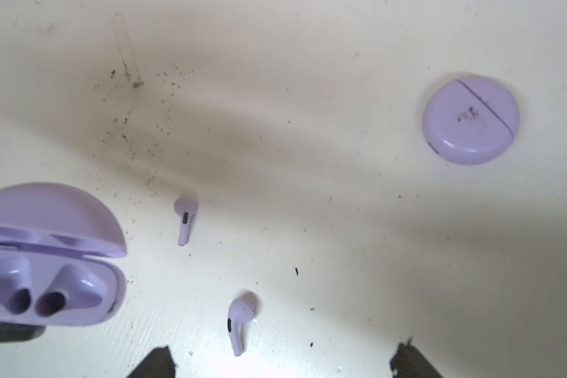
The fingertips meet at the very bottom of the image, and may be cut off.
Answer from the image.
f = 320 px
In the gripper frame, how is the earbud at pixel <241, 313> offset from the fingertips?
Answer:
2.4cm left, 7.2cm down and 8.4cm forward
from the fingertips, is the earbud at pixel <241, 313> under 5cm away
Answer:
no
